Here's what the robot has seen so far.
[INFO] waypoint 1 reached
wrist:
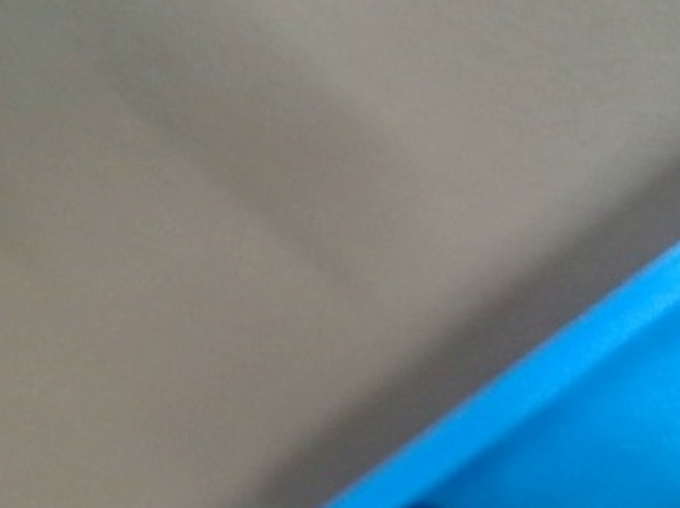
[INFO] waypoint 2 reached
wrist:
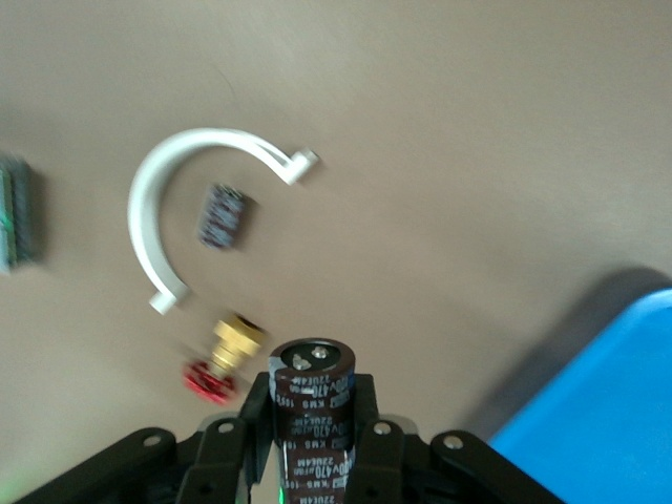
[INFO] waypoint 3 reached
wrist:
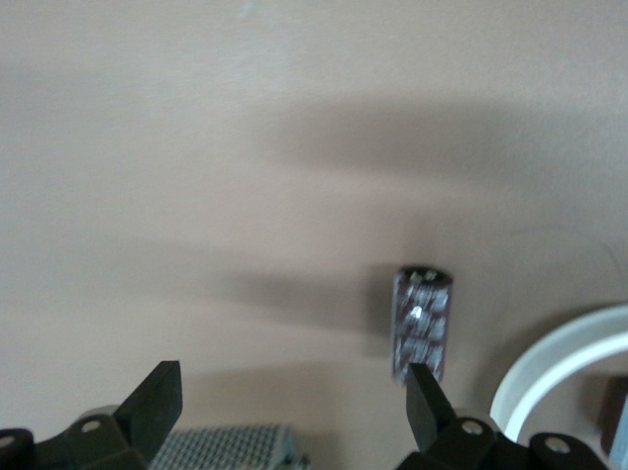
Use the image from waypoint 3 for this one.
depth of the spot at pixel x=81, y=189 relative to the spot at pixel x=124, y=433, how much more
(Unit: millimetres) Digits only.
110
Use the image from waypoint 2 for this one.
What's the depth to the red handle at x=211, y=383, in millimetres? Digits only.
368
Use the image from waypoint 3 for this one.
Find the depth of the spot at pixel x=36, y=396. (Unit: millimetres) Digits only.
271
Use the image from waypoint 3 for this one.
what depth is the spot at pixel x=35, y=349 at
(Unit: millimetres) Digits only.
259
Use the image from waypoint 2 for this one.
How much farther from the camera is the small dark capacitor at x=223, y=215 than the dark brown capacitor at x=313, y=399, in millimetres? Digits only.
194
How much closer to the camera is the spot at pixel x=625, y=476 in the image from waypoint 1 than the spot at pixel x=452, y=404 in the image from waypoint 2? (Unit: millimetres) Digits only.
76
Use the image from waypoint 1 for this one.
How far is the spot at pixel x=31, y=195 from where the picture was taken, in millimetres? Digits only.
302
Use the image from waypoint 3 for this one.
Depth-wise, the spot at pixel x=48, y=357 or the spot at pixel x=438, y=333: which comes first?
spot at pixel x=438, y=333
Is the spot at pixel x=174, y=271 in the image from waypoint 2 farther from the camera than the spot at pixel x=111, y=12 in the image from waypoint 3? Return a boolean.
true
